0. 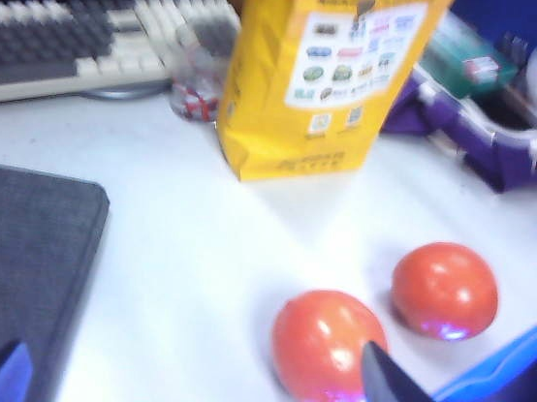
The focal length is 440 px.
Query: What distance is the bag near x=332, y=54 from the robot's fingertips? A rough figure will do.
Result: ~30 cm
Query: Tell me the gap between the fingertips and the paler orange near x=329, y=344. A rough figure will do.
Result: ~20 cm
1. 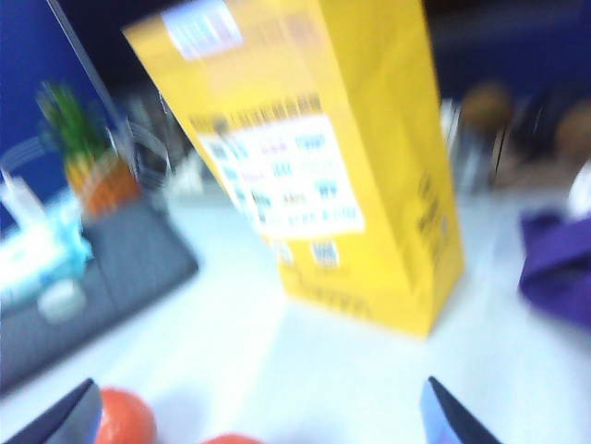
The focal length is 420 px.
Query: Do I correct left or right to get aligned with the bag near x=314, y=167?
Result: right
